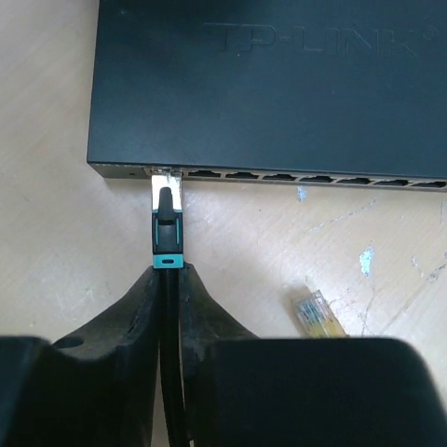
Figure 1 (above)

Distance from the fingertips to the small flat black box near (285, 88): 3.2 in.
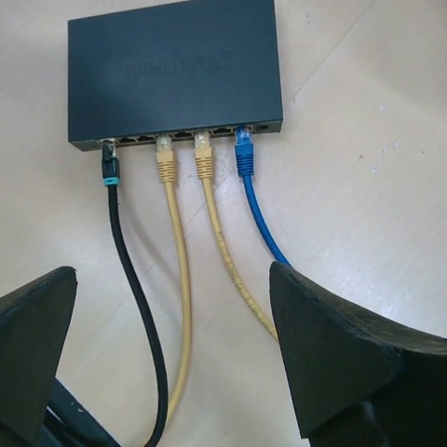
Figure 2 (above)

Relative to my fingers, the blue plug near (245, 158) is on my right.
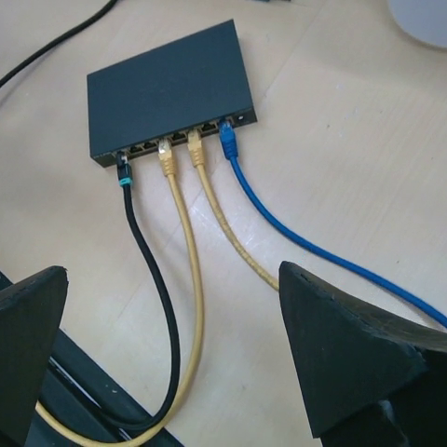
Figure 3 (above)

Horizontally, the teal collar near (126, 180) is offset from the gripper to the left.
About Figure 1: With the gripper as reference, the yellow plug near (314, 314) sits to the right.
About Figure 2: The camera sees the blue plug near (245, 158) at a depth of 10.2 in.
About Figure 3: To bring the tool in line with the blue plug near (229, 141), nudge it right.
